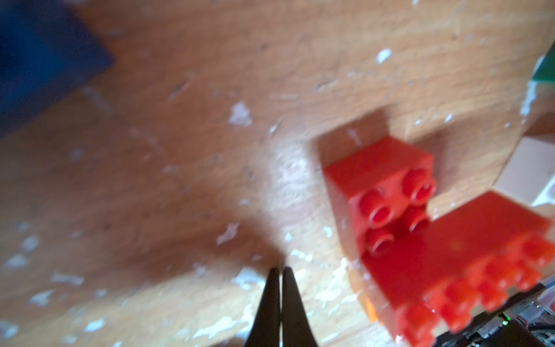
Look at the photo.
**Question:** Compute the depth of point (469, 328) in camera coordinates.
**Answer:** Its depth is about 29.3 cm.

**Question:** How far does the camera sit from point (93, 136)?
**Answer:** Close to 5.0 cm.

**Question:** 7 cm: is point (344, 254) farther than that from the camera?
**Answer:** yes

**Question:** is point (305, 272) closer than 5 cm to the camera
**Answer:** no

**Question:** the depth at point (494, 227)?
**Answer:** Point (494, 227) sits about 7.8 cm away.

